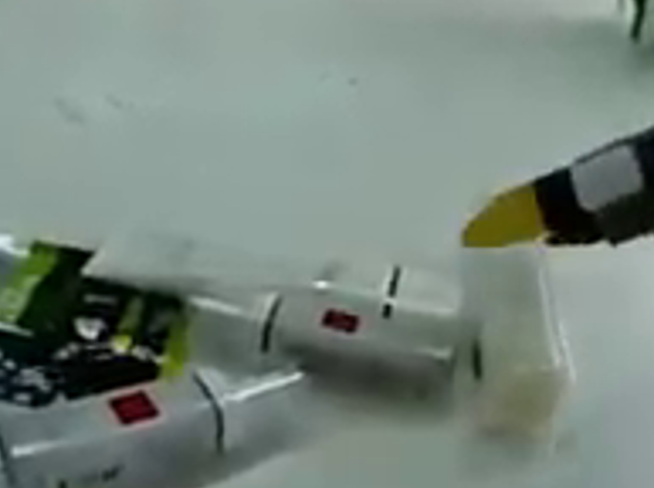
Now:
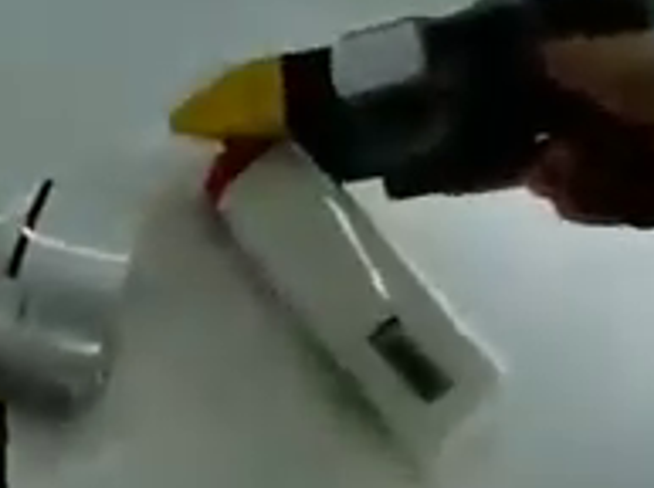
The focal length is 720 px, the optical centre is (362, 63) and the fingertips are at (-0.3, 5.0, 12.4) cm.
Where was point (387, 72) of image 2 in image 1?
[617, 187]
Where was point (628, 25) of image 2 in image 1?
out of view
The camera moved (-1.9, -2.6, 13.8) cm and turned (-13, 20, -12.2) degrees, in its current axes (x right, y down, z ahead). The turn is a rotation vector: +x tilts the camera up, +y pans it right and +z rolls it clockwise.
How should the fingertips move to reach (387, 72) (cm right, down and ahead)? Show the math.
Same point in image 1: (617, 187)
Lens distortion: too large to triangulate
Depth: about 22.6 cm
Right of the camera = (x - centre x) * depth / focal length = (387 - 362) * 22.6 / 720 = 0.8 cm
Down from the camera = (y - centre y) * depth / focal length = (72 - 63) * 22.6 / 720 = 0.3 cm
Offset = (right, down, depth) - fingertips = (0.8, 0.3, 22.6) - (-0.3, 5.0, 12.4) = (1.1, -4.7, 10.2) cm
Between the fingers? no
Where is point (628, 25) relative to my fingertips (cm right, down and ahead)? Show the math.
Same point in image 1: out of view, so can't triangulate
Depth: about 24.4 cm
Right of the camera: about 9.5 cm
Down from the camera: about -1.4 cm
Offset = (right, down, depth) - fingertips = (9.5, -1.4, 24.4) - (-0.3, 5.0, 12.4) = (9.8, -6.4, 12.0) cm
Between the fingers? no
